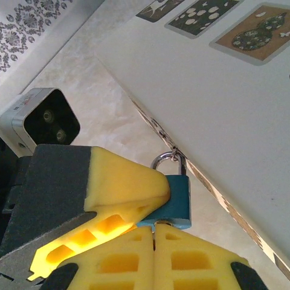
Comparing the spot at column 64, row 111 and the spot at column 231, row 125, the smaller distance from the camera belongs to the spot at column 231, row 125.
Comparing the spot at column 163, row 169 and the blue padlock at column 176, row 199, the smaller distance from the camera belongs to the blue padlock at column 176, row 199.
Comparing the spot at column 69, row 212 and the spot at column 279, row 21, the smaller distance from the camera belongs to the spot at column 69, row 212.
